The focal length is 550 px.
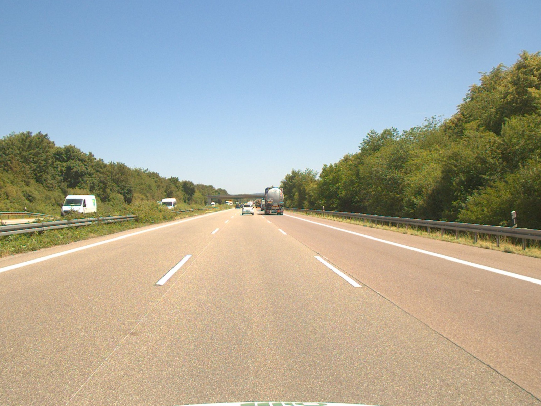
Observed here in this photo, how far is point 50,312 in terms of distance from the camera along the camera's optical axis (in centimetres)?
754

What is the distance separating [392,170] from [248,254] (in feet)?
131

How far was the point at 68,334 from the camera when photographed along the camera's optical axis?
20.9ft

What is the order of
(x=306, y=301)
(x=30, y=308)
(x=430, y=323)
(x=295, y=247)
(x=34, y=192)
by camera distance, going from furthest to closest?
(x=34, y=192) > (x=295, y=247) > (x=306, y=301) > (x=30, y=308) > (x=430, y=323)

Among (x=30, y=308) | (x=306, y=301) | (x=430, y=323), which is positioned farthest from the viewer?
(x=306, y=301)

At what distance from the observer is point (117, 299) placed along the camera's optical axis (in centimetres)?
852

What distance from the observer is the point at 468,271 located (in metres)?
12.9

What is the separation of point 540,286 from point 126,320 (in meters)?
7.91

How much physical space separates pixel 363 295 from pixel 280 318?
2.42m

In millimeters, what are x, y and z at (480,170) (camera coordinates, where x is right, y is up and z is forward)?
(13526, 2007, 35528)

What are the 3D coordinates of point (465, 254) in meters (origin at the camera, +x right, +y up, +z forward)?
(6.09, -1.54, 17.28)

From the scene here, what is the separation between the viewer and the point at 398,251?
59.9 ft

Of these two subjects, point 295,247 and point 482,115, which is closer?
point 295,247

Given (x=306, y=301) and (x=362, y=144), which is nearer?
(x=306, y=301)

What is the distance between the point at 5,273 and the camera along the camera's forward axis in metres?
11.7

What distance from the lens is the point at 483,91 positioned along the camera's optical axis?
58664 mm

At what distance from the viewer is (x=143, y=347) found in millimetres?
5784

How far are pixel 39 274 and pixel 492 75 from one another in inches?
2207

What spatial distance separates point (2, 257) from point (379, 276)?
10.7 metres

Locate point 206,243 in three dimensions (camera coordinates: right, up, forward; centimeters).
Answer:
(-245, -146, 2065)

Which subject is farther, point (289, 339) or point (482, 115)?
point (482, 115)

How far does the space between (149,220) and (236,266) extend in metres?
28.8

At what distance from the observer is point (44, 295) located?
29.5 feet
